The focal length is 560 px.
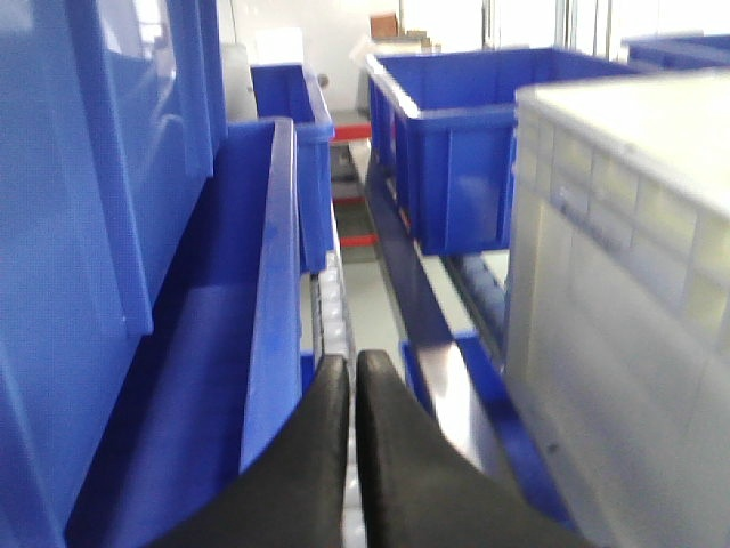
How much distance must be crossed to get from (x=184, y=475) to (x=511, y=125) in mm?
435

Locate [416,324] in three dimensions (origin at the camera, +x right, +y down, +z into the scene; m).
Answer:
(0.055, 0.061, 0.474)

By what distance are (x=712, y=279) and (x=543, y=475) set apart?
0.627 ft

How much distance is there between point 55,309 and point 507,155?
494 millimetres

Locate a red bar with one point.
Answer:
(357, 241)

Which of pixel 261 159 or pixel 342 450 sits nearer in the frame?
pixel 342 450

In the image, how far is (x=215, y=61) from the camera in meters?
0.493

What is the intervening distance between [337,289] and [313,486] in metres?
0.516

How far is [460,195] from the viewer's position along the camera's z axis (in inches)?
23.69

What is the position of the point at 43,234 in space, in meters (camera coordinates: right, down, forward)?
(-0.099, -0.006, 0.183)

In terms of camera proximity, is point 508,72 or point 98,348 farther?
point 508,72

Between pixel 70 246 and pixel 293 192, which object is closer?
pixel 70 246

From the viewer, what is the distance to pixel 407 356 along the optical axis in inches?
18.19

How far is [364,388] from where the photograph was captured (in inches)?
3.99

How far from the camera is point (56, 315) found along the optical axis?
0.190 m

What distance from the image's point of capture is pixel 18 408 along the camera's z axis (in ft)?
0.526

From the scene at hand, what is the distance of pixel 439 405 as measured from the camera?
1.244 feet

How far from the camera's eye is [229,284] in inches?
22.32
